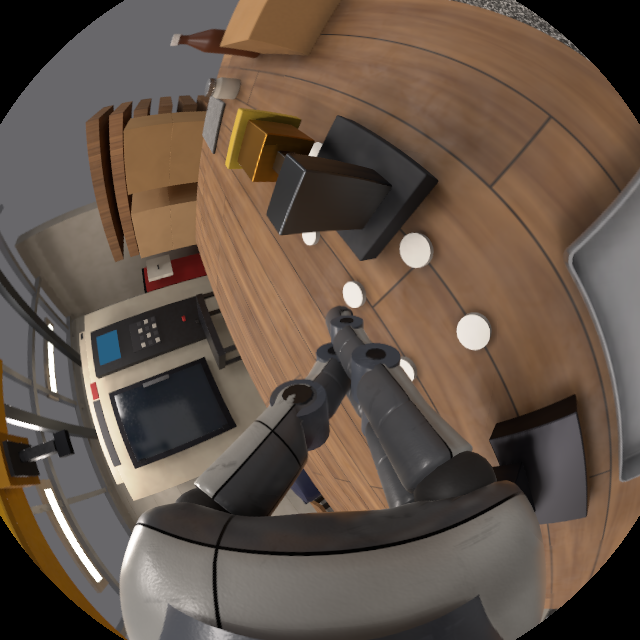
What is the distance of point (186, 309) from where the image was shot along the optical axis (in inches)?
130.95

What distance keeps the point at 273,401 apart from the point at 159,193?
3021mm

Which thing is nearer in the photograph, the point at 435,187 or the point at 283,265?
the point at 435,187

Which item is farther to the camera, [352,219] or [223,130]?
[223,130]

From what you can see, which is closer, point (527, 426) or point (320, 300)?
point (527, 426)

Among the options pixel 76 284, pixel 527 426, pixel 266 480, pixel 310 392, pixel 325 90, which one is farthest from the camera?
pixel 76 284

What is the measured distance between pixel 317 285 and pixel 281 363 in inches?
12.03

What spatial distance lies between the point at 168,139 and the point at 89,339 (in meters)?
3.416

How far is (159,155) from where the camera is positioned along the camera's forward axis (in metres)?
1.317

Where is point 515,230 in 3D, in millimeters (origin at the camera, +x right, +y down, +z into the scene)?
(162, -74, 127)

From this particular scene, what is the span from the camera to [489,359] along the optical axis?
0.585 feet

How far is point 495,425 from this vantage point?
0.577 feet

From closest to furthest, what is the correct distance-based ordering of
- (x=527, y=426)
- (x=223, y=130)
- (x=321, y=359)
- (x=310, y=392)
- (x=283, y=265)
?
(x=310, y=392)
(x=321, y=359)
(x=527, y=426)
(x=283, y=265)
(x=223, y=130)

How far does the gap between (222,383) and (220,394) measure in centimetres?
22.7

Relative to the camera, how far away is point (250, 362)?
86.7 centimetres

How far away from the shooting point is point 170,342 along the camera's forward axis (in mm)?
2963

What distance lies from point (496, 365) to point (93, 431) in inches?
230.36

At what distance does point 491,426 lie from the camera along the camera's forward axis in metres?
0.185

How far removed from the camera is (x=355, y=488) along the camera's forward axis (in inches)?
19.83

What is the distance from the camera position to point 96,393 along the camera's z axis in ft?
6.675

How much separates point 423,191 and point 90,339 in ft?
15.071

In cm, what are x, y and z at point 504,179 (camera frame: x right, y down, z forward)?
(15.3, -11.7, 11.7)

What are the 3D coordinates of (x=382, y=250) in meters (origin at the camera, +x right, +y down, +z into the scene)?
(0.073, -0.081, 0.247)
